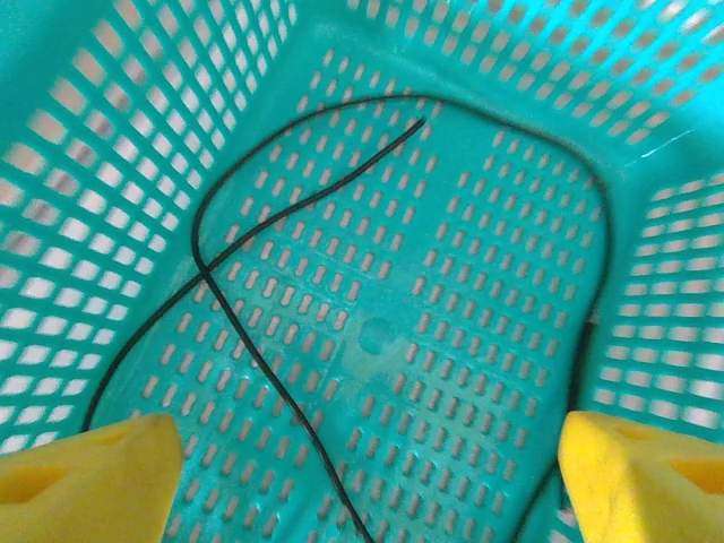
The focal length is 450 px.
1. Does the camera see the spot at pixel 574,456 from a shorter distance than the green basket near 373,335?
Yes
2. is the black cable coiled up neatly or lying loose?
It's lying loose in wide curves and crosses over itself.
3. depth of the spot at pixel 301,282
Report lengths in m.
0.205 m
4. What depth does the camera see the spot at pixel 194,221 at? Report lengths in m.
0.199 m
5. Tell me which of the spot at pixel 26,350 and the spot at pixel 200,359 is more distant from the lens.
The spot at pixel 200,359
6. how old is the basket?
Can't tell from the photo.
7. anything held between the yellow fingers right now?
No, the yellow fingers are apart with nothing visibly gripped between them.
